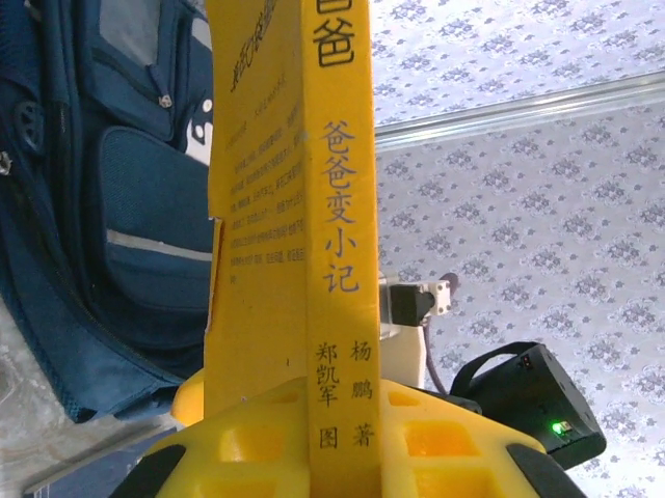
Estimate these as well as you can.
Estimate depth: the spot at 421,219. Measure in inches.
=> Its depth is about 30.9 in.
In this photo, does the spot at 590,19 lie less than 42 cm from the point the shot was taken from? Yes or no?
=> No
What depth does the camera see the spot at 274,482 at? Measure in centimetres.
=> 5.5 cm, roughly.
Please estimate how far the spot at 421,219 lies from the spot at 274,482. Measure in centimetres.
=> Roughly 75.6 cm in a straight line.
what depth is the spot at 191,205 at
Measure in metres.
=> About 0.399 m.
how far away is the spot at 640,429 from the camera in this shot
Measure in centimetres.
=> 62.4 cm from the camera.
